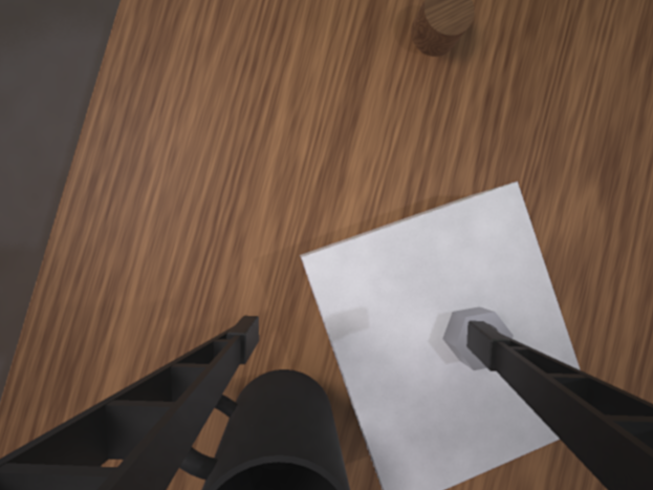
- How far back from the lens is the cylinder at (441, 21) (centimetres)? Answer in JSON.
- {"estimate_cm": 24.6}
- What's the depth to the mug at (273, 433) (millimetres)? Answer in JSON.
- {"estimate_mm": 170}
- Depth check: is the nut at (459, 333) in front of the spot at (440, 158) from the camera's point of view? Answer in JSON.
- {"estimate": true}
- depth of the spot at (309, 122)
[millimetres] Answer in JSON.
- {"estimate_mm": 264}
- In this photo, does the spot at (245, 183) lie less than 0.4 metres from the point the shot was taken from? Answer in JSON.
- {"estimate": true}
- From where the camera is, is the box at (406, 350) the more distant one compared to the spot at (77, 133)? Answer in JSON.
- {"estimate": false}
